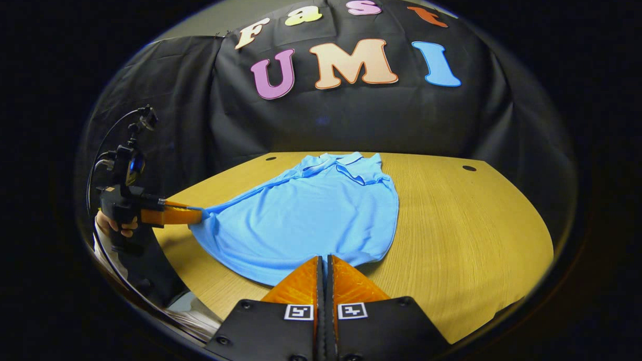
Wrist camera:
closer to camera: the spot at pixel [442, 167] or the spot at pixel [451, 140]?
The spot at pixel [442, 167].
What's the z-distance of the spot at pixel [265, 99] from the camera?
29.8 inches.
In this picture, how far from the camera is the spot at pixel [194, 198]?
17.3 inches.
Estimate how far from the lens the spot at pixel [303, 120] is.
29.7 inches.
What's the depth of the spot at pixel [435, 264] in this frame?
6.3 inches.
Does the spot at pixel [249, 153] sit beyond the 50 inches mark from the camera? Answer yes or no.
No.
